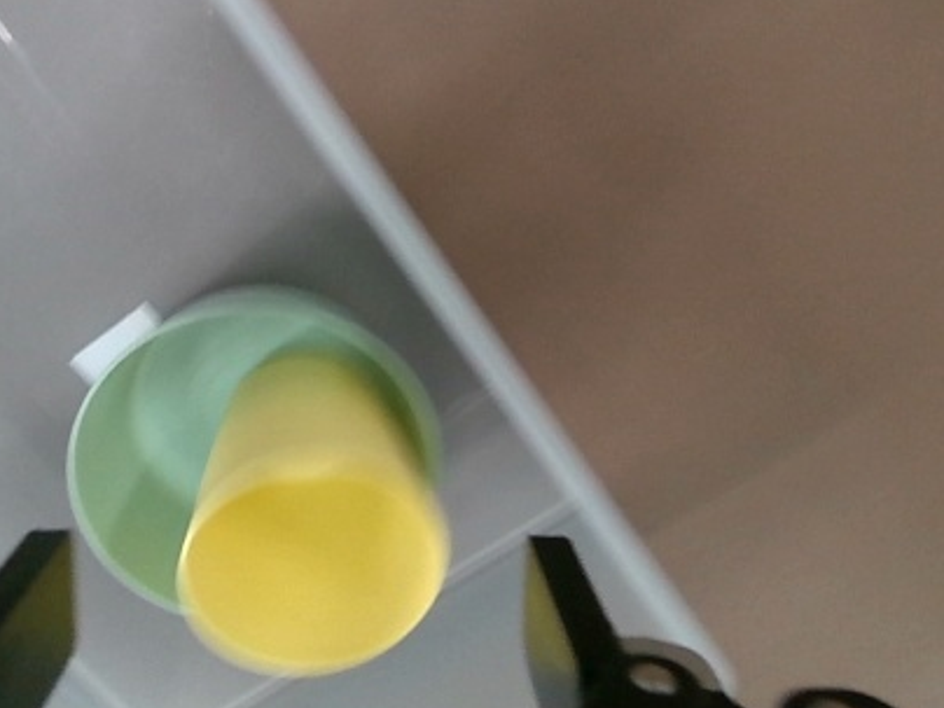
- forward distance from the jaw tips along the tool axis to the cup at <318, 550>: 3.6 inches.
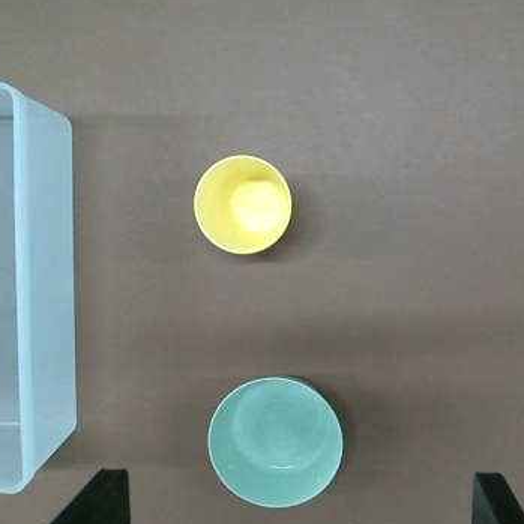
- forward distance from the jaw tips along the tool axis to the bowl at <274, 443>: 15.2 inches.
